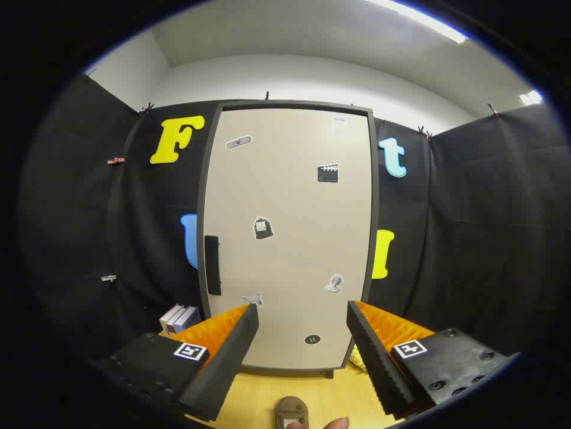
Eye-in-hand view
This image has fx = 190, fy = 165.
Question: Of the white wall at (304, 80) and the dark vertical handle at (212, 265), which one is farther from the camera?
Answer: The white wall is further away.

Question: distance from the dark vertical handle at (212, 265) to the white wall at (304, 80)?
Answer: It comes to 50.5 in.

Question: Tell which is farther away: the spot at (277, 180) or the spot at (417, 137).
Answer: The spot at (417, 137) is further.

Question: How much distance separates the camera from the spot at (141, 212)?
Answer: Close to 31.9 in.

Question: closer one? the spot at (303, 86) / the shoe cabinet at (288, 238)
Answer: It's the shoe cabinet at (288, 238).

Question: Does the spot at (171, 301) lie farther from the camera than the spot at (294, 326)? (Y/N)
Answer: Y.

